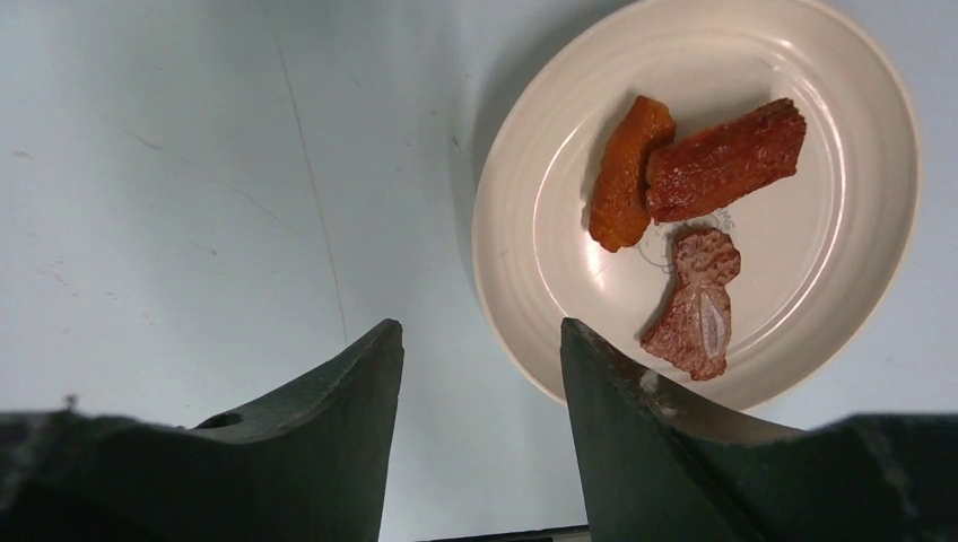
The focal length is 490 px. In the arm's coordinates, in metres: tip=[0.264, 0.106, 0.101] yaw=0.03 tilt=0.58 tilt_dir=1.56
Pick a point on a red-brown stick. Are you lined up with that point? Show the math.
Red-brown stick: at (728, 158)
Spot straight below the gripper: (477, 268)
Gap right in the image ≈ 0.102 m
Gap up in the image ≈ 0.047 m
Image right, in the arm's axes = (cos(yaw), sin(yaw)) = (cos(0.03), sin(0.03)) = (1.000, 0.030)
Image up, in the arm's axes = (-sin(yaw), cos(yaw)) = (-0.030, 1.000)
Move = gap right × image right + gap up × image up = 0.102 × (1.000, 0.030) + 0.047 × (-0.030, 1.000) = (0.101, 0.050) m
Goal = tip + move = (0.264, 0.106) + (0.101, 0.050) = (0.365, 0.156) m
Length of the move = √(0.101² + 0.050²) = 0.113 m
Lined up (within 0.02 m)? 0.113 ≥ 0.02, so no
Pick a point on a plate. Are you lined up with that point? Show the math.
Plate: at (813, 226)
Spot straight below the gripper: (477, 268)
Gap right in the image ≈ 0.166 m
Gap up in the image ≈ 0.013 m
Image right, in the arm's axes = (cos(yaw), sin(yaw)) = (cos(0.03), sin(0.03)) = (1.000, 0.030)
Image up, in the arm's axes = (-sin(yaw), cos(yaw)) = (-0.030, 1.000)
Move = gap right × image right + gap up × image up = 0.166 × (1.000, 0.030) + 0.013 × (-0.030, 1.000) = (0.166, 0.018) m
Goal = tip + move = (0.264, 0.106) + (0.166, 0.018) = (0.430, 0.124) m
Length of the move = √(0.166² + 0.018²) = 0.167 m
Lined up (within 0.02 m)? 0.167 ≥ 0.02, so no
